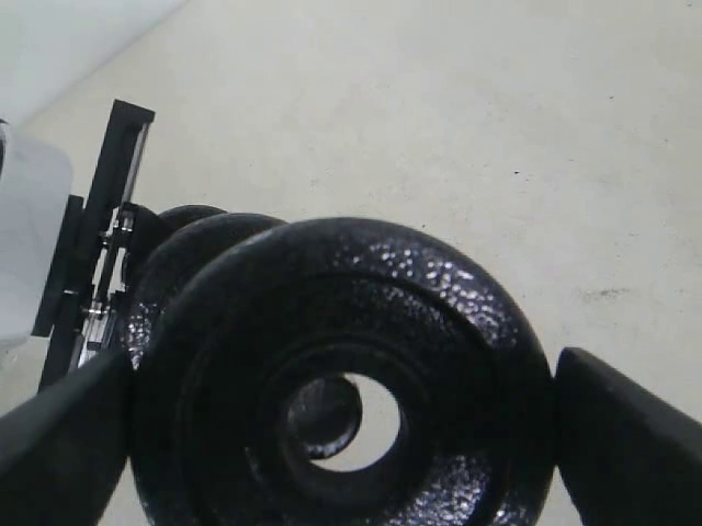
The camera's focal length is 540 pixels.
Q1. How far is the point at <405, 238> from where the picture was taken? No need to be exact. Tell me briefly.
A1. Close to 109 millimetres.

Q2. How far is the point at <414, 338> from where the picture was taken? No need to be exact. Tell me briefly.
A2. Close to 109 millimetres.

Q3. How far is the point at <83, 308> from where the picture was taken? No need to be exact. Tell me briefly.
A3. Close to 243 millimetres.

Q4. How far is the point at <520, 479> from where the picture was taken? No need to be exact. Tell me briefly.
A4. Close to 110 millimetres.

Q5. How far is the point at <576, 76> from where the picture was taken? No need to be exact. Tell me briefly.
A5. Close to 401 millimetres.

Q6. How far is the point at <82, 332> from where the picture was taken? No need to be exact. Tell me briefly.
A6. Close to 245 millimetres.

